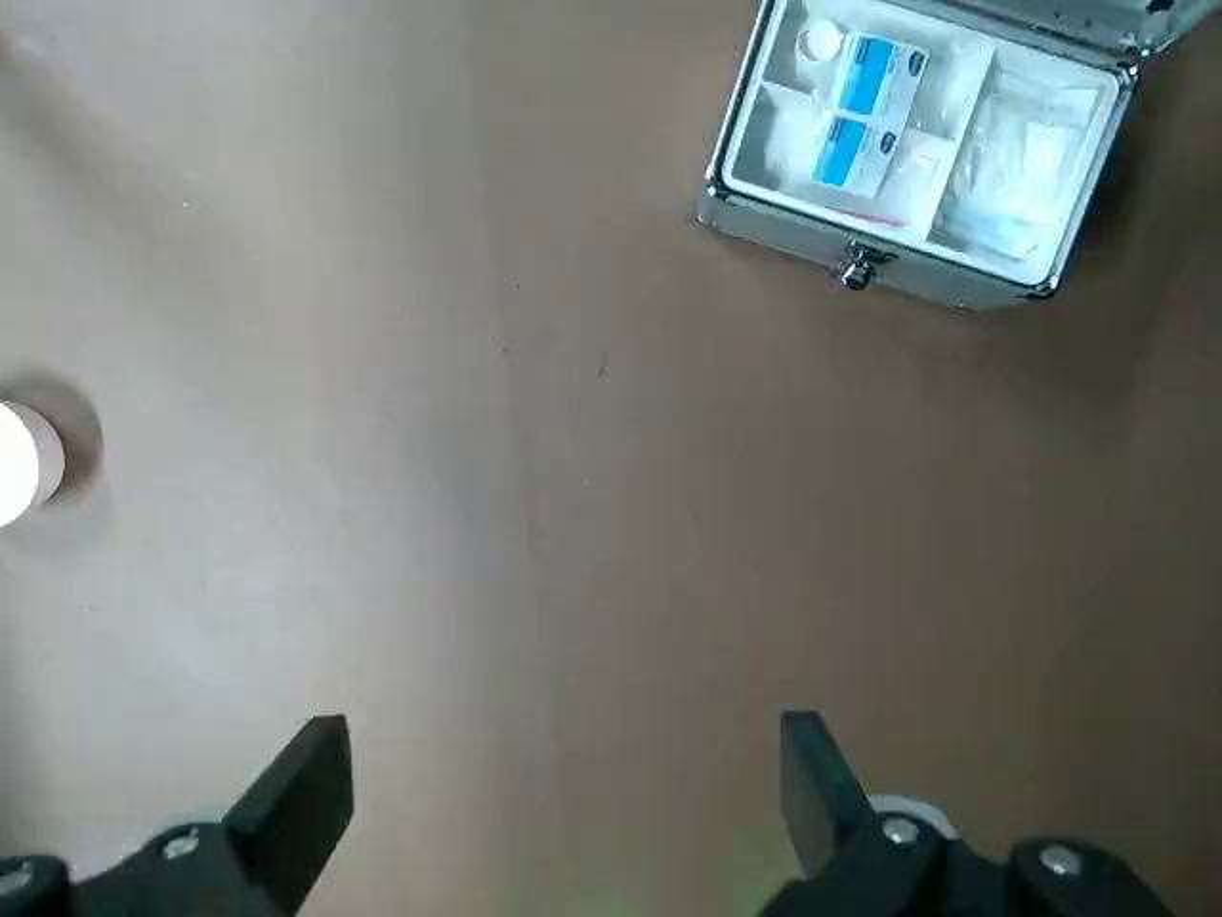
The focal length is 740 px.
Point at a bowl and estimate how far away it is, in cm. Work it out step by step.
Location: (25, 463)
Edges: (33, 407), (33, 507)
Apparent size = 507 - 407 = 100 px
True size: about 8.9 cm
Distance from the camera = focal length * true size / apparent size = 740 * 8.9 / 100 = 65.9 cm
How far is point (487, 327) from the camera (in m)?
0.631
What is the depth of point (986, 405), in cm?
61.5
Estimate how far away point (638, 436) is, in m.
0.635
